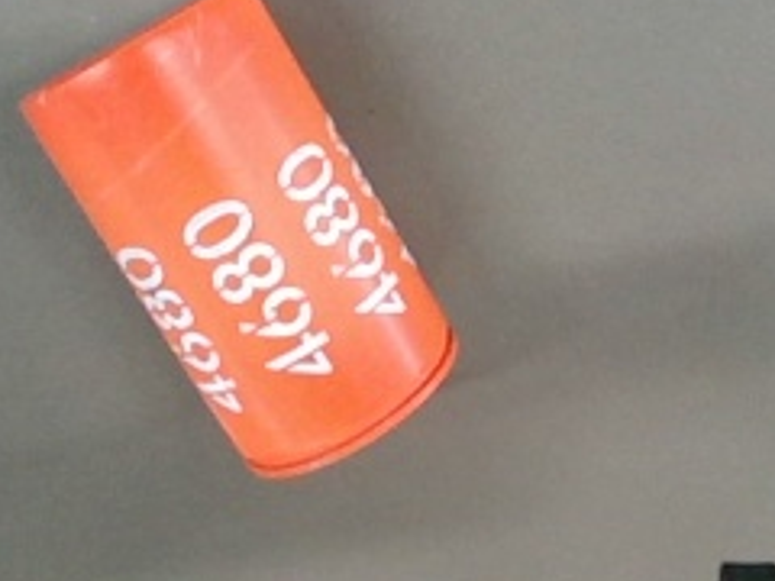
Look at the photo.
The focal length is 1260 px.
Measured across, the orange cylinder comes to five centimetres.
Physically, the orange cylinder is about eight centimetres in length.
